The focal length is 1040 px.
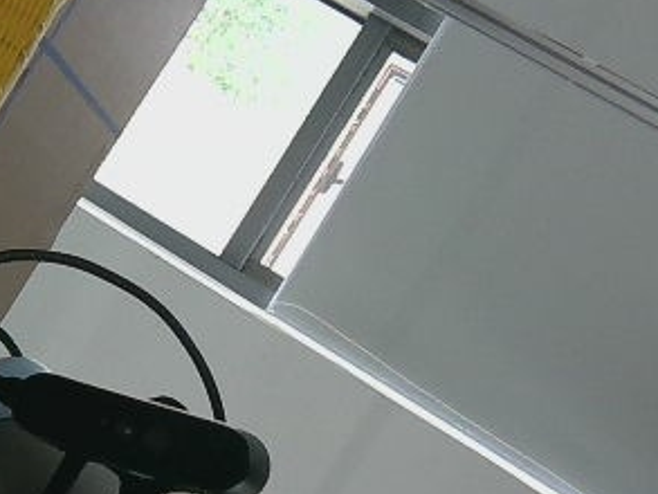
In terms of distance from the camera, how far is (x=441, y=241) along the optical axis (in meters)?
2.63

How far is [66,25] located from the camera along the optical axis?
1.05m

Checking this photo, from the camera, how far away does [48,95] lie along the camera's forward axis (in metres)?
1.11

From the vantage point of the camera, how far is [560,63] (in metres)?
1.44

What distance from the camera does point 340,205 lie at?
2.64 meters

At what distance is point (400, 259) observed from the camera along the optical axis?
262.1cm
